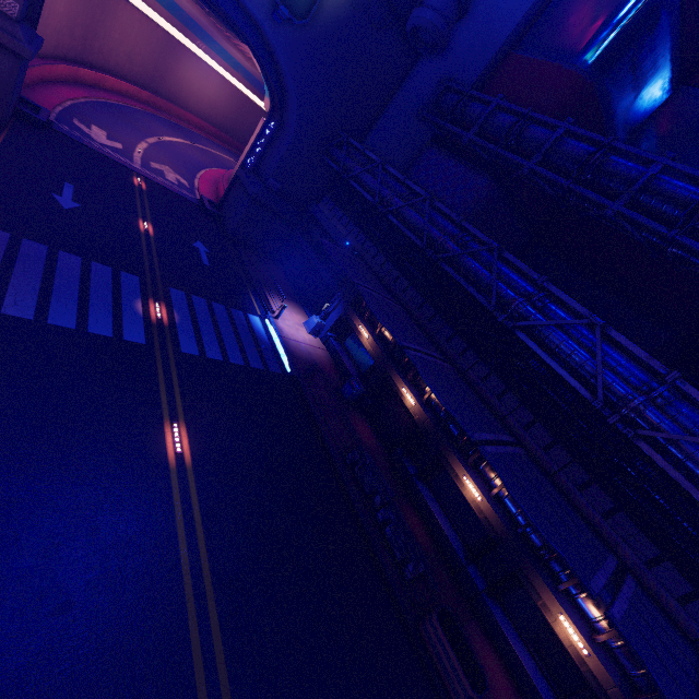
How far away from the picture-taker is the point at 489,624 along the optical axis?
13.0 meters

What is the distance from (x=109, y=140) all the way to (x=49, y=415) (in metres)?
25.8

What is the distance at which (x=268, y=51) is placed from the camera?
22266mm

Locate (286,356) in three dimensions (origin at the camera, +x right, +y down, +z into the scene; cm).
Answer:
(-334, 38, 1859)

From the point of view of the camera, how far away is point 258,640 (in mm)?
8297

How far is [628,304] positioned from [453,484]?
16.3 metres

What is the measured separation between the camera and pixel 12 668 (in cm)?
576

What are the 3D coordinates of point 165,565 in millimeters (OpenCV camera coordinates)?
(-4328, 5073, 8219)

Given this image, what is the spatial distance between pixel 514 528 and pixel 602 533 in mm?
3084

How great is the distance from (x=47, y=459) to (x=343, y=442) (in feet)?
34.6

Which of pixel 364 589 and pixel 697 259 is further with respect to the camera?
pixel 697 259

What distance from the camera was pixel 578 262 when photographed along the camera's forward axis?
24547mm

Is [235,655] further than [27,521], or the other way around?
[235,655]

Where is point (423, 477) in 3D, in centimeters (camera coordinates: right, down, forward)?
(350, 610, 1661)

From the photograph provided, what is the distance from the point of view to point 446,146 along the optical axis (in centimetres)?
2480

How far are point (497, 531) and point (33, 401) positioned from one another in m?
15.6

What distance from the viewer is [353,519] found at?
13.2 metres

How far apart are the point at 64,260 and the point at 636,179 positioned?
23577 mm

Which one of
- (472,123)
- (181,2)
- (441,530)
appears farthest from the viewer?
(181,2)

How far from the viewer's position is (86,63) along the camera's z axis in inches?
1227

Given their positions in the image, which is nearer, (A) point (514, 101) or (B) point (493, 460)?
(B) point (493, 460)

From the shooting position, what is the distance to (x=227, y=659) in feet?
25.2

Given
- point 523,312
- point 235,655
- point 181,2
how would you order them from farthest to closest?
point 181,2, point 523,312, point 235,655
